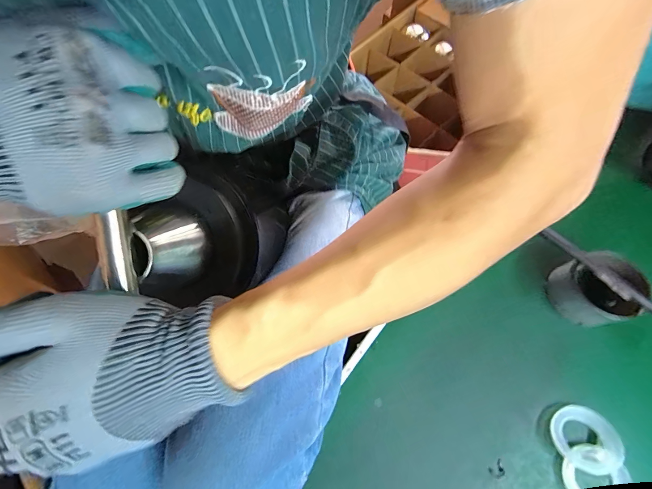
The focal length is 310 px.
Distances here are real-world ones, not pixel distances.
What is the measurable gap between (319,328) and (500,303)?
1.047 ft

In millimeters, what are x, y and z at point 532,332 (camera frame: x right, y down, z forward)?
(247, 105, 376)

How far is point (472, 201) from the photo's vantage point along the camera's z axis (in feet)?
0.476

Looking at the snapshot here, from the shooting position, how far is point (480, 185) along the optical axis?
5.71 inches

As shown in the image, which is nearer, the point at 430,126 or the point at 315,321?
the point at 315,321

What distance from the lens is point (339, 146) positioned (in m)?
0.350

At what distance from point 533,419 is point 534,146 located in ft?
1.106

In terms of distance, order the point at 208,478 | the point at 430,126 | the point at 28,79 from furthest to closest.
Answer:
1. the point at 430,126
2. the point at 208,478
3. the point at 28,79

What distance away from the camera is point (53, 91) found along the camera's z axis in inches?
5.30

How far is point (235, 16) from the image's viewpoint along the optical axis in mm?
136

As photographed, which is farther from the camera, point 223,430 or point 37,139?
point 223,430

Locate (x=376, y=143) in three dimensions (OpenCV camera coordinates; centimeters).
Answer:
(6.3, -12.6, 38.8)

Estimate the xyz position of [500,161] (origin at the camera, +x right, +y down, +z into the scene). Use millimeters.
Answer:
(80, -38, 143)

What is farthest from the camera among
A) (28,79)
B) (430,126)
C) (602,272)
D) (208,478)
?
(430,126)

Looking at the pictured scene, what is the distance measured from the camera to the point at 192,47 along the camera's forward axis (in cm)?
15.1

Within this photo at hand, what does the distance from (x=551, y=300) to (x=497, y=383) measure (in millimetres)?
124

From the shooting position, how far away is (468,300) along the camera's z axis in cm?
39.1

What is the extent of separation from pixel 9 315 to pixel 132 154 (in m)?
0.091

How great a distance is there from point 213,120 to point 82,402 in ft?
0.654

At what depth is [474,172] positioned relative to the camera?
0.148m

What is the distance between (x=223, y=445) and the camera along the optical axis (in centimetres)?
21.0

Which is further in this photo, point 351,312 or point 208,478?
point 208,478

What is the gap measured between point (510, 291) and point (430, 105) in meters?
0.669
